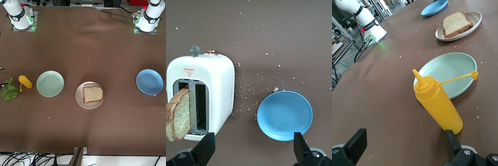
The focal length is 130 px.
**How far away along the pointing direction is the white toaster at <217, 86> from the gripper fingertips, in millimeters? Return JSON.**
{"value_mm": 163}

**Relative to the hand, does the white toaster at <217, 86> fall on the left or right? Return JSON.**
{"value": "left"}

